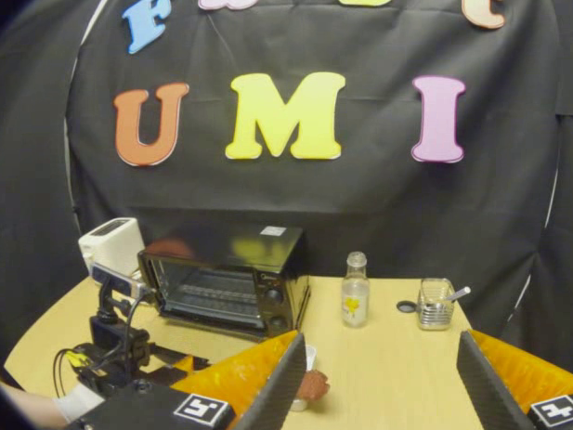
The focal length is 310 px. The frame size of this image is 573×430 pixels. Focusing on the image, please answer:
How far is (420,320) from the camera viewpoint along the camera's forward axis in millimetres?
573

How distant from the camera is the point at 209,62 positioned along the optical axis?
2.842ft

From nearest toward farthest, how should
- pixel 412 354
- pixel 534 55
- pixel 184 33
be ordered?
1. pixel 412 354
2. pixel 534 55
3. pixel 184 33

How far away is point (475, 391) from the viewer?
85 mm

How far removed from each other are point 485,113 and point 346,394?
0.92 m

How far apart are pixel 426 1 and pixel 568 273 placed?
111.2 cm

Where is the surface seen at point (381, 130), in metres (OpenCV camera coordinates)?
(0.264, -0.283, 0.807)

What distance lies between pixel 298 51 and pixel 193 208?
2.162ft

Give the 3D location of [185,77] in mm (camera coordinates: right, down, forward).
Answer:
(-380, -509, 873)

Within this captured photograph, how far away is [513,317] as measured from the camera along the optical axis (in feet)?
2.72

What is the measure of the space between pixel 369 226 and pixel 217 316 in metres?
0.53

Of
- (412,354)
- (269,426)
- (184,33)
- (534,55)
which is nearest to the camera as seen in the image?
(269,426)

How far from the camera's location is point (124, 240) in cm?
86.1

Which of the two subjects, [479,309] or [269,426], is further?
[479,309]

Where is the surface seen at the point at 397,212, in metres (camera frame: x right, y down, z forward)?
(0.333, -0.010, 0.851)

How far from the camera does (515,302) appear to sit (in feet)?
2.69

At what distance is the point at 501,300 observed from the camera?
83.5 cm

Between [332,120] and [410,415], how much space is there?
846mm

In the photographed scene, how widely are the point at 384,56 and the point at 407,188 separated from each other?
0.47 metres

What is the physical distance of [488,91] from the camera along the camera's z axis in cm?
67.8

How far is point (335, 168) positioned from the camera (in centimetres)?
86.6

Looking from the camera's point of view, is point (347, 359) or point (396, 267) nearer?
point (347, 359)

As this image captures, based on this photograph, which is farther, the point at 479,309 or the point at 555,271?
the point at 479,309
